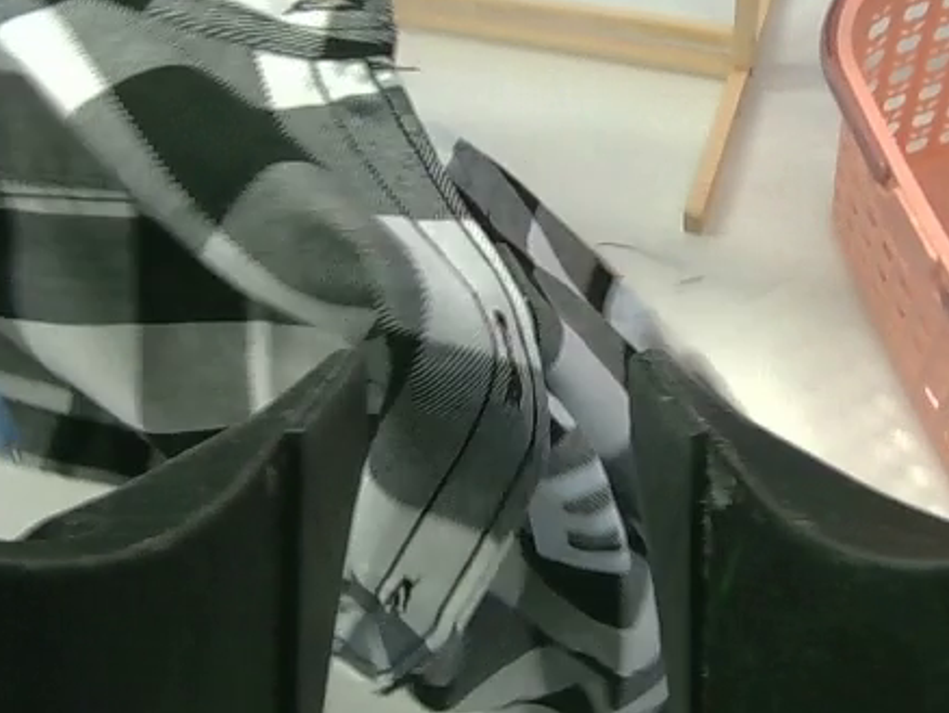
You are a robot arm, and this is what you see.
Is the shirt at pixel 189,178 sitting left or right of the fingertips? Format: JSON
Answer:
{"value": "left"}
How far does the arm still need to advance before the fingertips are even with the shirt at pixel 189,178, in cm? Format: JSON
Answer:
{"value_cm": 2.7}
